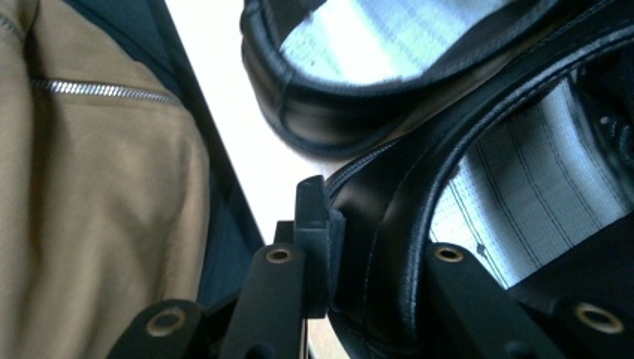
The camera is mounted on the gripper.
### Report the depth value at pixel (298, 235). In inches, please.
3 in

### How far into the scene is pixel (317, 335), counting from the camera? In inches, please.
8 in

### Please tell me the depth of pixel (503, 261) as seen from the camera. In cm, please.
18 cm

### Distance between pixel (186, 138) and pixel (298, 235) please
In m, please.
0.21 m

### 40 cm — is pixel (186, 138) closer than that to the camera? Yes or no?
yes

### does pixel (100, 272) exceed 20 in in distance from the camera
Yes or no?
no

